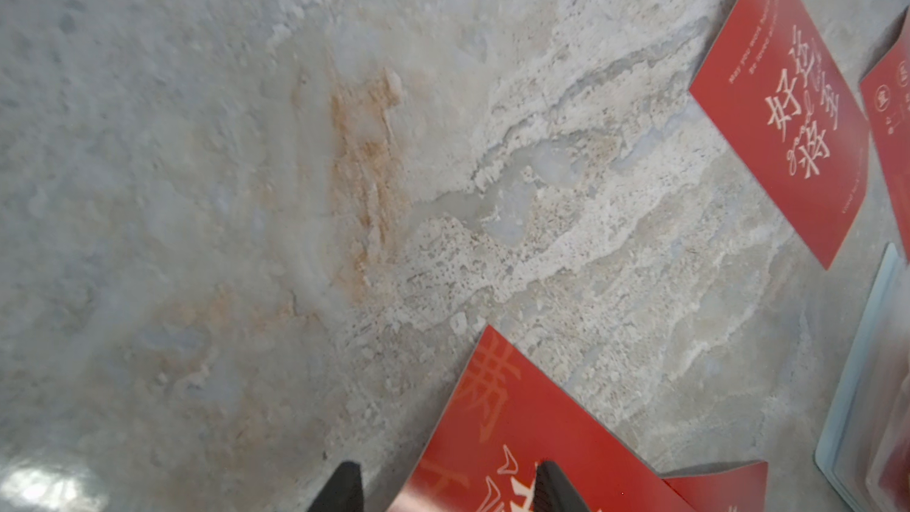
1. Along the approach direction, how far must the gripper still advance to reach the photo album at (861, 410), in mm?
101 mm.
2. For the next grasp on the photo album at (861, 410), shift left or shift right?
Right.
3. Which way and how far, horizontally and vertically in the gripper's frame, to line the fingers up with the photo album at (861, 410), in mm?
Right by 230 mm / down by 91 mm.
